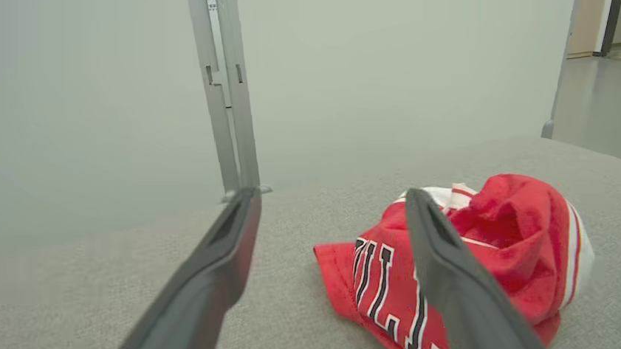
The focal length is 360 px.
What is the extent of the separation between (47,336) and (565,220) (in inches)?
14.88

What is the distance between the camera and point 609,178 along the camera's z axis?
484mm

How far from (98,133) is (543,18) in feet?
3.648

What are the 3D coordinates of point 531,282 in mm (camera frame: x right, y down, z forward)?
(125, 61, 198)

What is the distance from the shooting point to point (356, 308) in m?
0.258

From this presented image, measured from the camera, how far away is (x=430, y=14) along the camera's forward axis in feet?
2.686

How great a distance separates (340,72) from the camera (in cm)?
78.9

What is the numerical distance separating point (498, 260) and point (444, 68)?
0.794m

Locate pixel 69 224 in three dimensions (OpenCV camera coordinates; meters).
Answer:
(-0.462, 0.097, 0.695)

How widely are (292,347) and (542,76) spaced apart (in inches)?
44.13

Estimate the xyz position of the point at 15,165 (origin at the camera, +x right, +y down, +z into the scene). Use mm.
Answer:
(-513, -15, 627)

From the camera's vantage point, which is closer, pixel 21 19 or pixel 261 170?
pixel 21 19

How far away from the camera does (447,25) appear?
2.780 feet

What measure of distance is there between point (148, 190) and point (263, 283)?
507 mm

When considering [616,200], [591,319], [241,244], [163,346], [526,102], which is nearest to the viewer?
[163,346]

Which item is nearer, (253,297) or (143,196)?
(253,297)

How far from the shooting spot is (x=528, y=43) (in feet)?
3.168

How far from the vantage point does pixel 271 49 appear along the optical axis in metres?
0.715

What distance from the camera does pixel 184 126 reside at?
71.3cm

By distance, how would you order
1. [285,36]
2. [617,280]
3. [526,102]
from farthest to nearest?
[526,102] > [285,36] > [617,280]

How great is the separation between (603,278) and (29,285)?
526mm

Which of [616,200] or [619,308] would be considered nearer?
[619,308]

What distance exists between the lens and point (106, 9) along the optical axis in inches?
23.61
